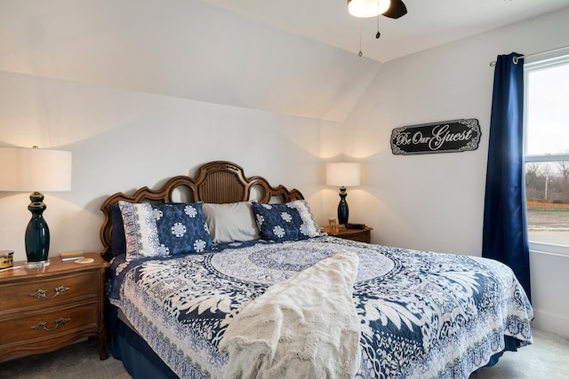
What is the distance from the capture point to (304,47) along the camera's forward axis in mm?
3344

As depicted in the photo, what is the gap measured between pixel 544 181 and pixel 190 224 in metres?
3.05

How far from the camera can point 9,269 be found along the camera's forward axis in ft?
7.18

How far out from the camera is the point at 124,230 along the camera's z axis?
255 centimetres

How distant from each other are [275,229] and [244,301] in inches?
63.3

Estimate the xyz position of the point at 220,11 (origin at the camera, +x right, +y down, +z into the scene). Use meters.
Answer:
(-0.50, -1.38, 2.69)

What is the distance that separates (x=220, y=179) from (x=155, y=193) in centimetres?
65

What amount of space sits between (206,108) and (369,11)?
1.94 metres

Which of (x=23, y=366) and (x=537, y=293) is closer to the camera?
(x=23, y=366)

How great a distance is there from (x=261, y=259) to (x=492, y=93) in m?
2.55

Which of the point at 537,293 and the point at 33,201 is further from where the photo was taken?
the point at 537,293

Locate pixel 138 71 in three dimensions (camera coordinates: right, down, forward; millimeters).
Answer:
(-1208, -976, 2852)

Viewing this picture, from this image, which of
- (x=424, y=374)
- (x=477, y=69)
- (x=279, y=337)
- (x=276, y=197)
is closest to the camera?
(x=279, y=337)

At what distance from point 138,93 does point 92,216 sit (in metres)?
1.10

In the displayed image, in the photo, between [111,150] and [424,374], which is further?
[111,150]

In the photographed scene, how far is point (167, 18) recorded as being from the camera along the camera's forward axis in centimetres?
258

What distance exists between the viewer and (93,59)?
263 cm

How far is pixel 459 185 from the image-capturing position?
3438 millimetres

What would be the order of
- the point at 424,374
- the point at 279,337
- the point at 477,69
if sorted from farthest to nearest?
the point at 477,69 → the point at 424,374 → the point at 279,337

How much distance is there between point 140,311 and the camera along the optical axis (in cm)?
192

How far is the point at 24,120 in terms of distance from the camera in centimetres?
248

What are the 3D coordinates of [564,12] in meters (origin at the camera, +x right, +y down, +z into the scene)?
(2.26, -1.43, 2.79)

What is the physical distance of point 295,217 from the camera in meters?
3.35
